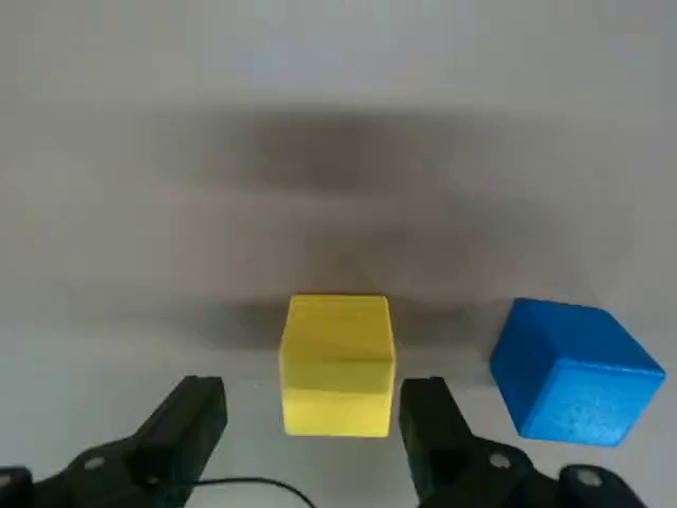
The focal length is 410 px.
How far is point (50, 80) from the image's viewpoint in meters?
0.166

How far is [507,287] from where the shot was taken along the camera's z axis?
0.687ft

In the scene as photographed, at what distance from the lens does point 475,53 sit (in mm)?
160

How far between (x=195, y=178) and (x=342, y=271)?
8.2 cm

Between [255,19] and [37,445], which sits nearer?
[255,19]

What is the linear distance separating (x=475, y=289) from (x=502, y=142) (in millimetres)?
74

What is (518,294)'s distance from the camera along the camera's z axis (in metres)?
0.211

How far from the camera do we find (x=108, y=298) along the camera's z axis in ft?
0.707

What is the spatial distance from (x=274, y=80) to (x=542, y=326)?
0.161 meters

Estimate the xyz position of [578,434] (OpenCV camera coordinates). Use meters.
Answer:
(0.107, 0.080, 0.184)

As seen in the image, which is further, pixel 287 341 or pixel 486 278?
pixel 486 278

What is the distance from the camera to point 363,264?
204 mm

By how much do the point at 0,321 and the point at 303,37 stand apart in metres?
0.220

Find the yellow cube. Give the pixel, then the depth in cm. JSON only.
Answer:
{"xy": [339, 364], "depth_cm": 16.5}

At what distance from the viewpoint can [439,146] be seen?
177 mm

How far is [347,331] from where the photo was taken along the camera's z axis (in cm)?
18.1

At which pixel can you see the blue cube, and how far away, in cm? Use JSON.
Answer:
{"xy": [570, 370], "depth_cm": 16.9}

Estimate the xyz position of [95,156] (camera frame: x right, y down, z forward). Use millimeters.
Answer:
(-109, -46, 181)

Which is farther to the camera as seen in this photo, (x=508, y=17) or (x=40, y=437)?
(x=40, y=437)
